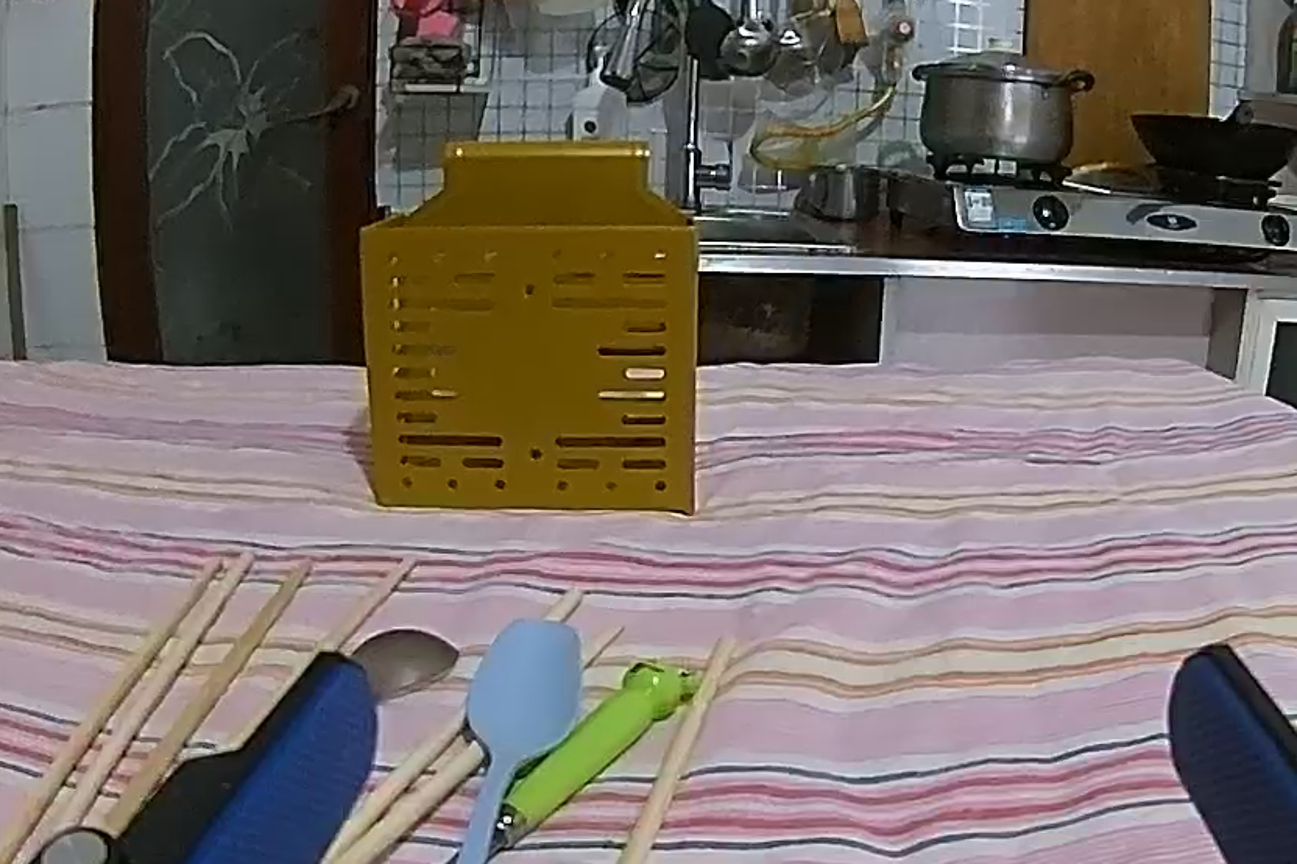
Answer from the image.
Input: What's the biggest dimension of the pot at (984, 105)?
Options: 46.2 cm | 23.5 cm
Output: 23.5 cm
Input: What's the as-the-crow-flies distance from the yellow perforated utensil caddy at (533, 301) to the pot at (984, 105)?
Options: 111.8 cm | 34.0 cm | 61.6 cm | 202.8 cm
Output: 111.8 cm
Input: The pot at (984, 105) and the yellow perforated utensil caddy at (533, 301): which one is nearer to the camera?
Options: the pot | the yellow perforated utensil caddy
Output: the yellow perforated utensil caddy
